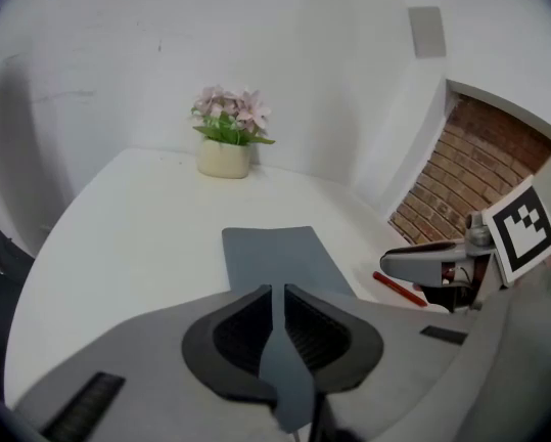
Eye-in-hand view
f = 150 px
Measured point to point, the mat at (275, 259) and the red pen at (400, 290) are 24.4 cm apart.
The mat at (275, 259) lies at roughly 20.7 cm from the camera.
The camera's distance to the red pen at (400, 290) comes out to 23.1 cm.
Between the spot at pixel (279, 125) and the spot at pixel (177, 138), the one closer to the camera is the spot at pixel (177, 138).
